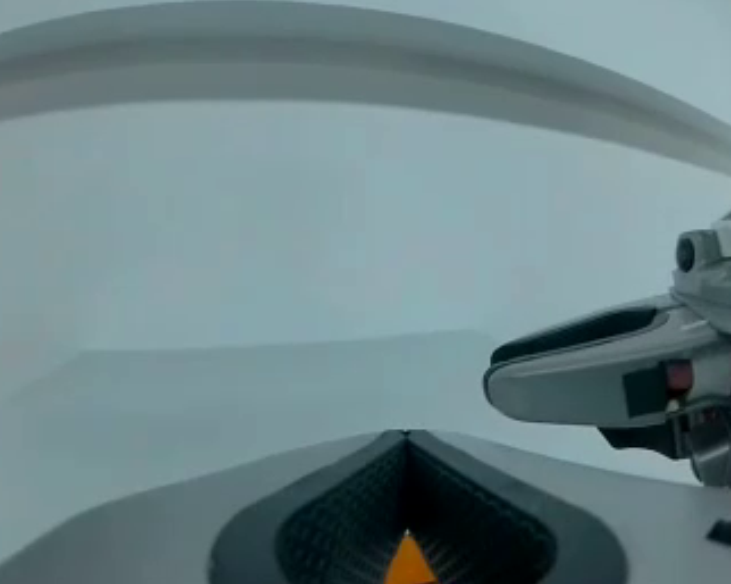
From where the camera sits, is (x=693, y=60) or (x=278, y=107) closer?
(x=278, y=107)

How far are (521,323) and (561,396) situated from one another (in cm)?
91.8

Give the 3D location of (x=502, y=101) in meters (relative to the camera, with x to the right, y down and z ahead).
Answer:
(0.391, -0.555, 0.856)

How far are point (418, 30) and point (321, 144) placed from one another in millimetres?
353

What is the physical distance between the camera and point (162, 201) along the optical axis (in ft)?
2.35

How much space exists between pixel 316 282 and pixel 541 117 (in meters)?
0.83

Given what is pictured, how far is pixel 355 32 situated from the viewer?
2.168ft

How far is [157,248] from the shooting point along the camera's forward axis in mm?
730

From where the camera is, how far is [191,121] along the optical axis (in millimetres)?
705

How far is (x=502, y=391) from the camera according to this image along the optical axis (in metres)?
0.15

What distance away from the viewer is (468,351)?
843mm

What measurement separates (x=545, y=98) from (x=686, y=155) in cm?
90.0

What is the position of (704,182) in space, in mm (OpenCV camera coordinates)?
(1618, -504, 1135)

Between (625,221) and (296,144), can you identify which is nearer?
(296,144)

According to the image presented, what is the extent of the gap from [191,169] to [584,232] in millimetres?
1152

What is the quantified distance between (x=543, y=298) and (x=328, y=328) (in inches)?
25.81

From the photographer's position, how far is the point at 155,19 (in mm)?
530

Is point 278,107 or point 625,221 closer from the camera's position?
point 278,107

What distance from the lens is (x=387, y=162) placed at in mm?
812

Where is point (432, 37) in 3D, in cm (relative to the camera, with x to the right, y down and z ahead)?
(14.7, -60.2, 67.7)

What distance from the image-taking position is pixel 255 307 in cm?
79.3
